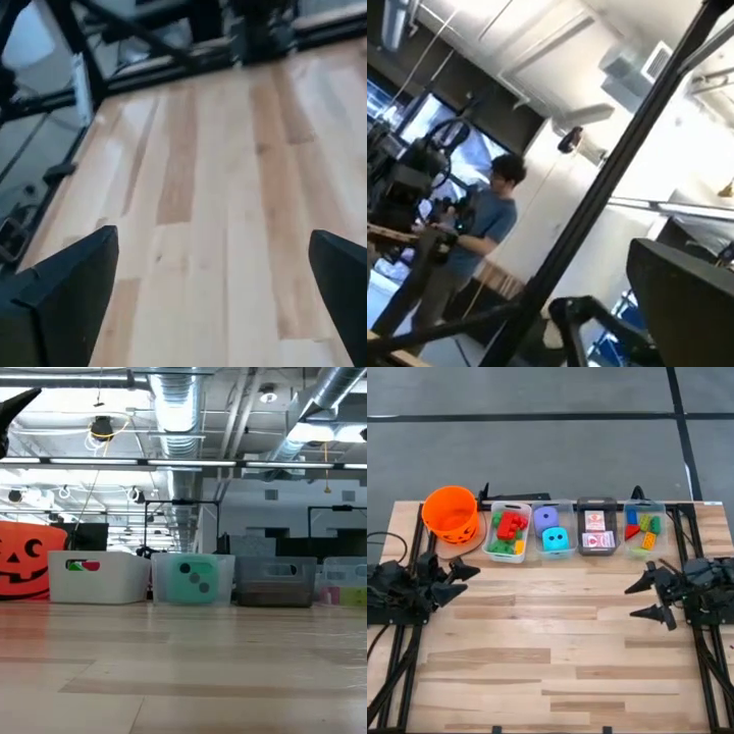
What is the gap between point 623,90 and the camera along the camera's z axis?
3.421 metres

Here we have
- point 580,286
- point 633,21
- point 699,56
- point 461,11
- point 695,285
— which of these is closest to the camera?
point 695,285

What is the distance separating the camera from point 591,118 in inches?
184.12

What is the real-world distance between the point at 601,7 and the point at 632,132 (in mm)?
2673

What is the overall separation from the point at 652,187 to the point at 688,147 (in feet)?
2.794

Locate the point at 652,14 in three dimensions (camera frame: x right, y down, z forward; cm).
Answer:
(69.1, -118.3, 306.0)

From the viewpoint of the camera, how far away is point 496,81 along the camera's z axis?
200.79 inches

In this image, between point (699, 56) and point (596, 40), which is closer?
point (699, 56)

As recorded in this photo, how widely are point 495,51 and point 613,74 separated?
1.875 metres

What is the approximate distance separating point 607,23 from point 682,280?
11.297 feet

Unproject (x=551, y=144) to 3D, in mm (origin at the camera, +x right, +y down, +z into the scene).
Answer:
(-16, -485, 5274)

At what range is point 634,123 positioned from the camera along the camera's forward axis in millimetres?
885

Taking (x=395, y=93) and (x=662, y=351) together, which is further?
(x=395, y=93)

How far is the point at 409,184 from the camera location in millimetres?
524

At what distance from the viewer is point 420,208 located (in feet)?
1.831

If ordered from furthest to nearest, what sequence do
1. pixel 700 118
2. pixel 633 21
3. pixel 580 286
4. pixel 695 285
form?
pixel 580 286 → pixel 700 118 → pixel 633 21 → pixel 695 285

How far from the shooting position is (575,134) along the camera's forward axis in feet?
16.825

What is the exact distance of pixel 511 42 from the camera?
4.376 metres

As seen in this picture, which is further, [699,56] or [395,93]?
[395,93]

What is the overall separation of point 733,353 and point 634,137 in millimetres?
816

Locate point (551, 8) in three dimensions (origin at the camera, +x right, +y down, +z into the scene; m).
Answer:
(-0.008, -1.508, 3.594)

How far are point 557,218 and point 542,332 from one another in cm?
198.7

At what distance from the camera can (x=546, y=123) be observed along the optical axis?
5.298m
